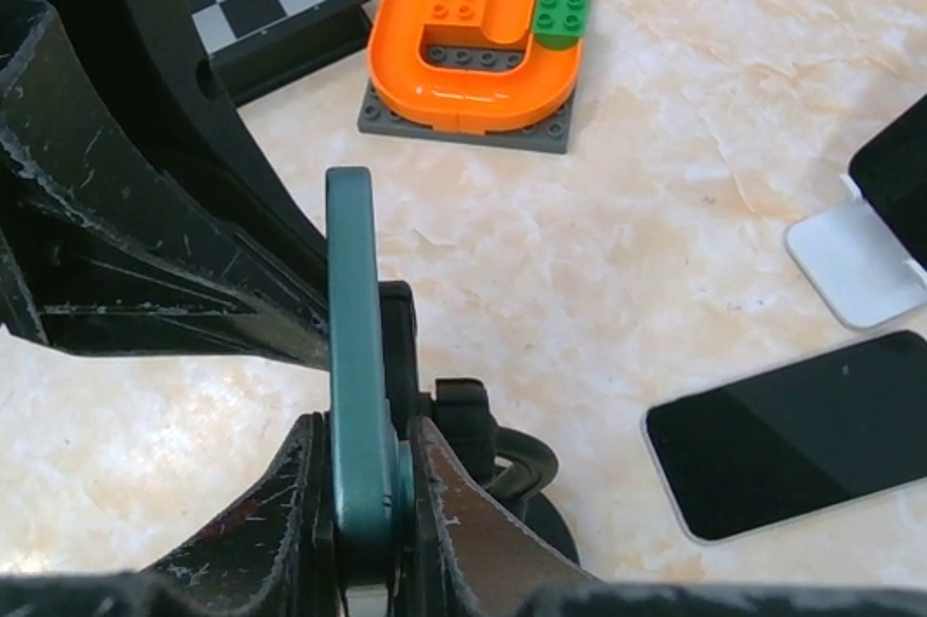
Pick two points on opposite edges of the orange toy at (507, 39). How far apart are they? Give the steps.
Actual size ≈ 12.8 cm
Endpoints: (378, 11), (581, 56)
Apparent size = √((581 - 378)² + (56 - 11)²) = 208 px
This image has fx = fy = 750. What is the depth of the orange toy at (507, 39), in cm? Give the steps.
Depth = focal length × actual size / apparent size = 750 × 12.8 / 208 = 46.2 cm
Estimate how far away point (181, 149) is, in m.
0.160
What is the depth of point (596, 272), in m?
0.414
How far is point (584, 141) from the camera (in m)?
0.447
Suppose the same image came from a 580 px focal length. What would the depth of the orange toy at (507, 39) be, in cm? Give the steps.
Depth = focal length × actual size / apparent size = 580 × 12.8 / 208 = 35.7 cm
